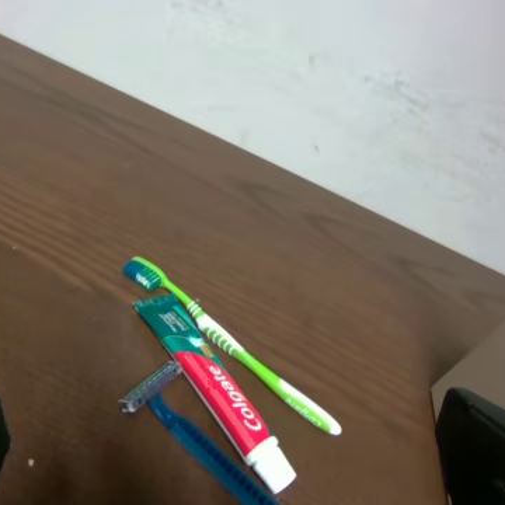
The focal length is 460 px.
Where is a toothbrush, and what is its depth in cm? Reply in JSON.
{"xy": [140, 268], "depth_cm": 33.3}
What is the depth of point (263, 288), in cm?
38.8
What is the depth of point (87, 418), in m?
0.243
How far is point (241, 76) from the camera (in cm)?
54.9
